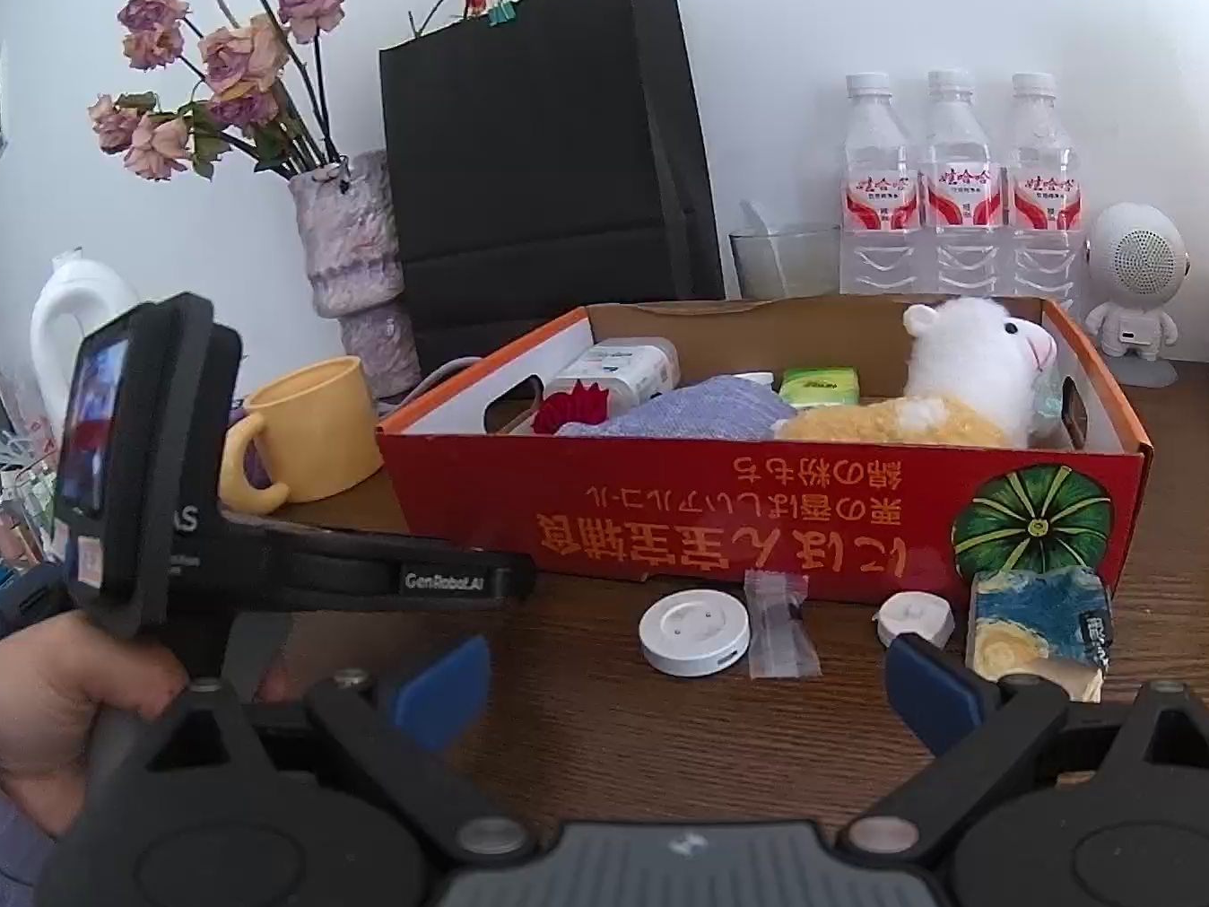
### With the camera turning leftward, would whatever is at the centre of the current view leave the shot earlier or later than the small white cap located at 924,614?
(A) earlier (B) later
(B)

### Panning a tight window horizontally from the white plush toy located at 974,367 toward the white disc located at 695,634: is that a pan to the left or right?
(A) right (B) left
(B)

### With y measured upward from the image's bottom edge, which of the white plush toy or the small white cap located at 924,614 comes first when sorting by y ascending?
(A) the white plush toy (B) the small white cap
(B)

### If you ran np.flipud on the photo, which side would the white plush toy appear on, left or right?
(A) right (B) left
(A)

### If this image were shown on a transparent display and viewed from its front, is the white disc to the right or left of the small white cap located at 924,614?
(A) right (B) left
(B)

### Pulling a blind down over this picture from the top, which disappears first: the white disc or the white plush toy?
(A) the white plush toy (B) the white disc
(A)

